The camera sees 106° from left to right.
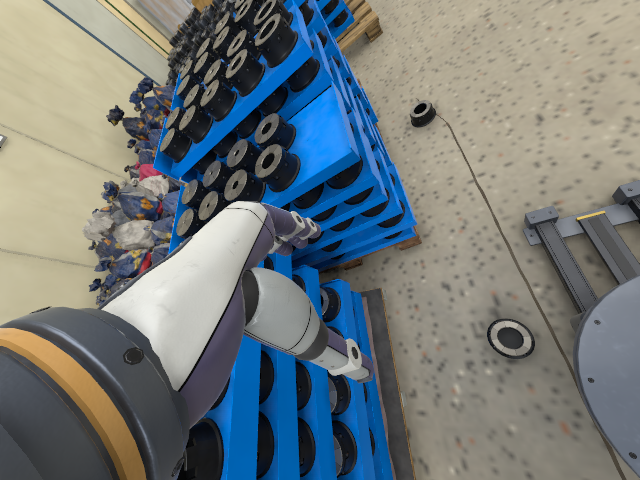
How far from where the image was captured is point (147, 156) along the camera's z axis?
8.217 ft

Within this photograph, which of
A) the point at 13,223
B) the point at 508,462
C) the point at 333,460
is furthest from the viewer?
the point at 13,223

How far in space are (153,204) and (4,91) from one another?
6.003 ft

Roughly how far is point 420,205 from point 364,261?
1.124ft

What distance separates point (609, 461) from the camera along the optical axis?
56.5 cm

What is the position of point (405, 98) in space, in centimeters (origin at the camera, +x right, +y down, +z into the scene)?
(45.3, -74.9, 128.0)

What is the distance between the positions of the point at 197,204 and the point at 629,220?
1274 millimetres

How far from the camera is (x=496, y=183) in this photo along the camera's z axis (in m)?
0.895

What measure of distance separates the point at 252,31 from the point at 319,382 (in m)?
1.138

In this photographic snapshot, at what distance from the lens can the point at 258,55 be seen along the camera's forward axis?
0.750 meters

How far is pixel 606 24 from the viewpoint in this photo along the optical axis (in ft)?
2.811

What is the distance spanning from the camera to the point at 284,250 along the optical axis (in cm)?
22.6

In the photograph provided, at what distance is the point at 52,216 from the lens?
2.225 metres

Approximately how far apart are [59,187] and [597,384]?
3.646 meters

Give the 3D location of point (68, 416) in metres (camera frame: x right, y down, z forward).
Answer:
(-0.044, 0.031, 0.043)

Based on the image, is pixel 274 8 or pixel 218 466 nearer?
pixel 218 466

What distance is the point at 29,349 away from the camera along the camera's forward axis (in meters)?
0.047

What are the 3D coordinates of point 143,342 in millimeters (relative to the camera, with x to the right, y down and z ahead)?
(-45, 26, 61)

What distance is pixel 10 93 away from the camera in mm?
2251

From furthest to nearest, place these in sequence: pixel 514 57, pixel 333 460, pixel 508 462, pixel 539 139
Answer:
1. pixel 514 57
2. pixel 539 139
3. pixel 508 462
4. pixel 333 460

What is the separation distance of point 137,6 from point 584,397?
6.122 meters

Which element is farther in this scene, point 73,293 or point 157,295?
point 73,293

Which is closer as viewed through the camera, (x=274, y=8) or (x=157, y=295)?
(x=157, y=295)
